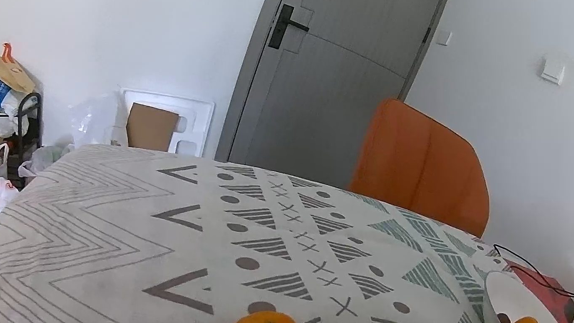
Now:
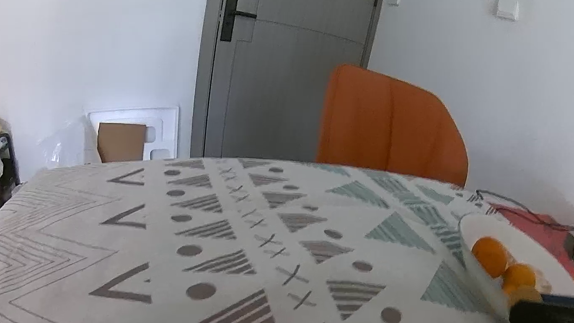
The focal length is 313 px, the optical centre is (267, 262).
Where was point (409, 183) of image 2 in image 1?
[439, 229]
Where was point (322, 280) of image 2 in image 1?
[368, 316]
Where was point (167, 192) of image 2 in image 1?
[221, 197]
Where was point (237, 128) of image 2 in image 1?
[267, 135]
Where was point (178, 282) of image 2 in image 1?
[238, 296]
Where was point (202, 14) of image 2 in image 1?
[255, 16]
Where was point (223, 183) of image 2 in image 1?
[275, 199]
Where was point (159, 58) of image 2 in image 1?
[205, 50]
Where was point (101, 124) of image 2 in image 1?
[134, 104]
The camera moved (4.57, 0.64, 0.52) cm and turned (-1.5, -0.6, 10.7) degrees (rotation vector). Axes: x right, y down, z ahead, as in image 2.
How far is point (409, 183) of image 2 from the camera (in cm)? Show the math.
Same point in image 1: (439, 229)
Lens distortion: too large to triangulate
Depth by eye ≈ 44.1 cm
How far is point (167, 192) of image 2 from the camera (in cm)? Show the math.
Same point in image 1: (221, 197)
Lens distortion: too large to triangulate
Depth by eye ≈ 29.6 cm
